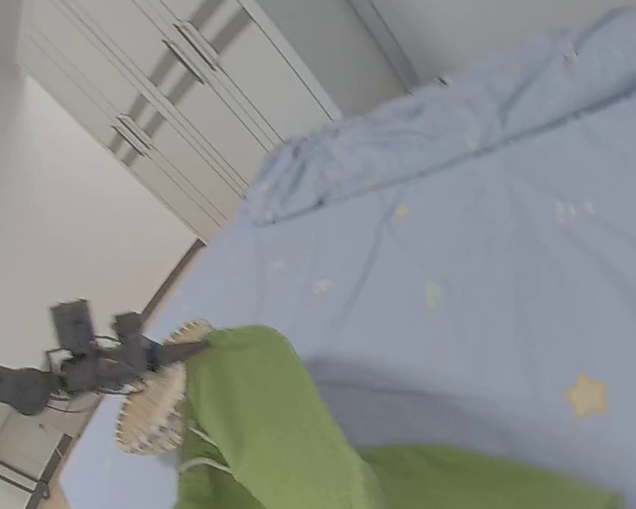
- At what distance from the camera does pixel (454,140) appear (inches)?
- About 26.5 in from the camera.
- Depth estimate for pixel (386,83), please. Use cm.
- Close to 161.5 cm.
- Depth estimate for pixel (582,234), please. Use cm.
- I'd estimate 35.4 cm.
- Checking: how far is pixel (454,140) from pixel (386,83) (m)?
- My estimate is 1.082 m.
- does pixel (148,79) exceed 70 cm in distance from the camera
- yes
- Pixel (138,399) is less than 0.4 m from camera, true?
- no
